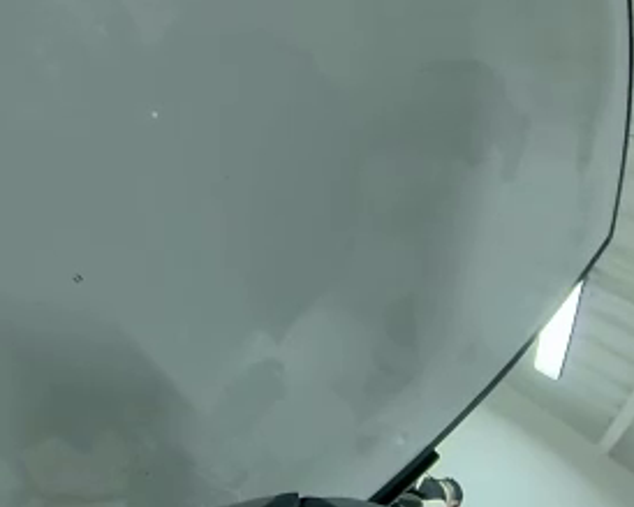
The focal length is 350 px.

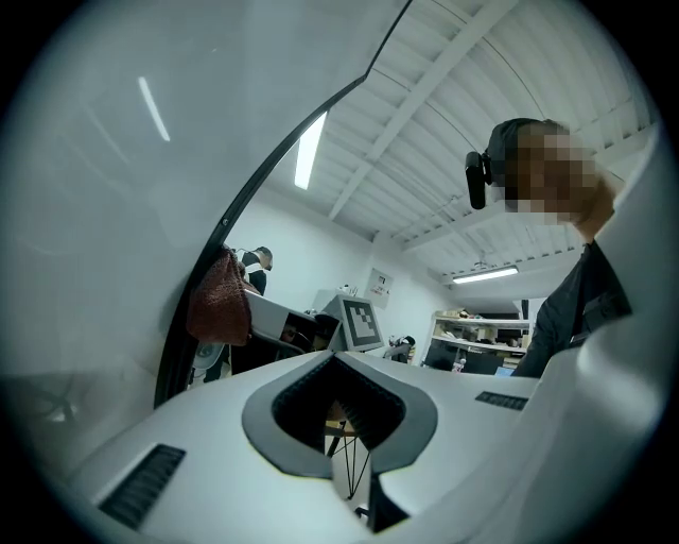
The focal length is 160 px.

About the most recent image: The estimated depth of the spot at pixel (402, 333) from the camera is 105.4 inches.
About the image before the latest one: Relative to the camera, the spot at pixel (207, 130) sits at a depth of 5.0 inches.
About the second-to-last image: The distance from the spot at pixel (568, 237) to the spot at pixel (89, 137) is 19.0 inches.
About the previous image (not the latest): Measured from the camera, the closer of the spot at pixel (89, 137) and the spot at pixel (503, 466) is the spot at pixel (89, 137).
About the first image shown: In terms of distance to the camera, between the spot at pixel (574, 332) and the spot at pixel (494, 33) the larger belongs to the spot at pixel (574, 332).
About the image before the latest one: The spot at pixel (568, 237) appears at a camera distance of 15.4 inches.
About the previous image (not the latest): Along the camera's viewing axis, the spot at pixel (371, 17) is 5.9 inches out.
